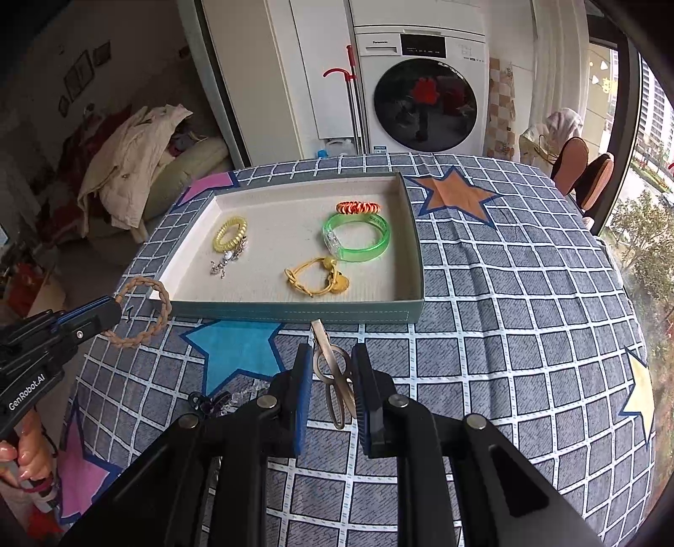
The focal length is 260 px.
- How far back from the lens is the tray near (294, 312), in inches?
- 8.7 inches
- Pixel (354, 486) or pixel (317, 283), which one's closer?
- pixel (354, 486)
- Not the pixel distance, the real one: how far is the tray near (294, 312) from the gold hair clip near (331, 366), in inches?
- 4.0 inches
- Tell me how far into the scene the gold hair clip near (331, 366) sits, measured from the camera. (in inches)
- 4.9 inches
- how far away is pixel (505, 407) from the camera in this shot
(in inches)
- 6.0 inches
